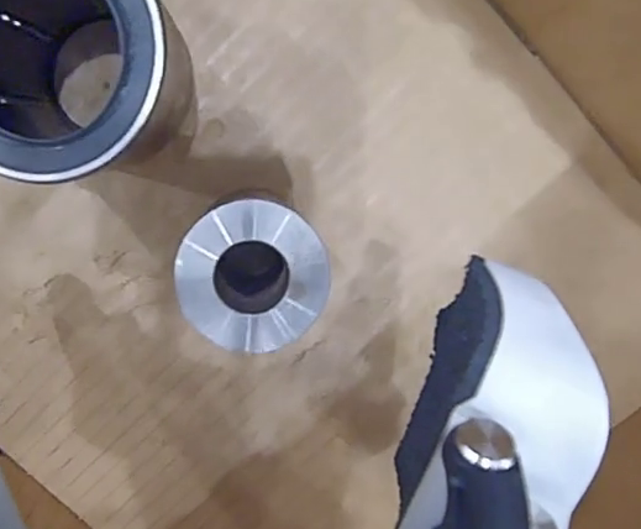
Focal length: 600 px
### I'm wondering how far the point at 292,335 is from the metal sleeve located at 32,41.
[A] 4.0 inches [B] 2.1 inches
A

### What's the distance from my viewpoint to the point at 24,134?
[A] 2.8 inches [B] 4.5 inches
B

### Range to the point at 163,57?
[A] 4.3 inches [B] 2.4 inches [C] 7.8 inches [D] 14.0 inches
A

